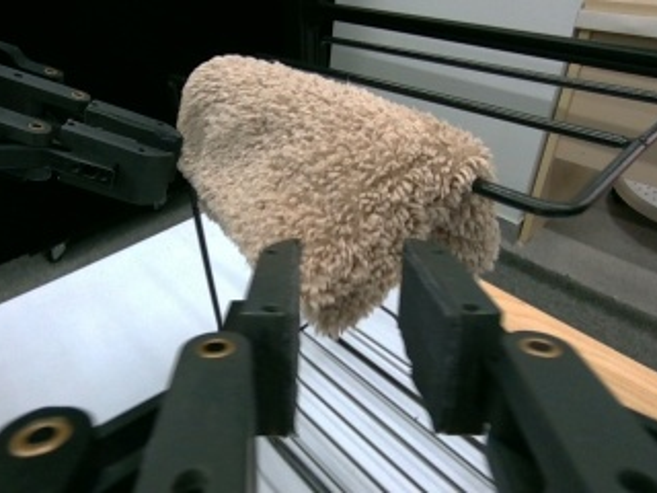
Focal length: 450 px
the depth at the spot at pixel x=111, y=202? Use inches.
62.3 in
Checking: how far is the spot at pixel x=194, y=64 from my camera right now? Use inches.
55.6 in
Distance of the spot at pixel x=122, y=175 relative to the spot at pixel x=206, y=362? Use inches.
5.4 in
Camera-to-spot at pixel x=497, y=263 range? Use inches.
57.2 in
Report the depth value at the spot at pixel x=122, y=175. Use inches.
6.9 in
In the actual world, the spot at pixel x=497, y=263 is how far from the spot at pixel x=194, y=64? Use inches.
45.9 in
